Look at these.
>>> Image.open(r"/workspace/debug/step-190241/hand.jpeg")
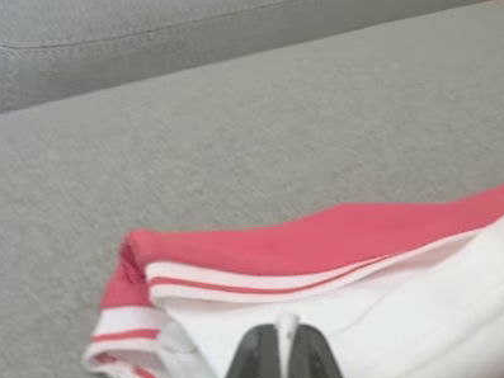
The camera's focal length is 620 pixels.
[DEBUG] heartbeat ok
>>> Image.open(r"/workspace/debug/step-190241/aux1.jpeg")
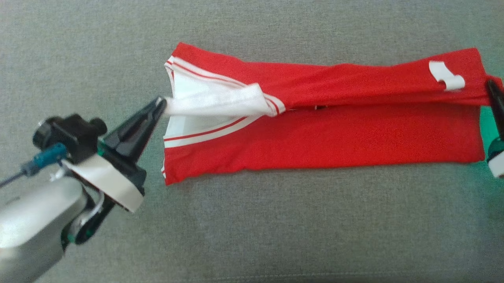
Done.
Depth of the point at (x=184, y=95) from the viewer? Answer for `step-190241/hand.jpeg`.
In camera coordinates, the point at (x=184, y=95) has a depth of 337 millimetres.
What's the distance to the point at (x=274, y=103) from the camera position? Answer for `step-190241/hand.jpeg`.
The depth of the point at (x=274, y=103) is 327 millimetres.
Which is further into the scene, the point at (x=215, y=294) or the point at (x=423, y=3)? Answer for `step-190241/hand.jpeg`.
For the point at (x=215, y=294) versus the point at (x=423, y=3), the deeper object is the point at (x=423, y=3).
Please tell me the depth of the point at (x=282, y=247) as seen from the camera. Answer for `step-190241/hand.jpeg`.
The camera is separated from the point at (x=282, y=247) by 200 millimetres.
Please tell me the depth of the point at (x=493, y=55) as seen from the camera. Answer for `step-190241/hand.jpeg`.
The camera sees the point at (x=493, y=55) at a depth of 389 millimetres.
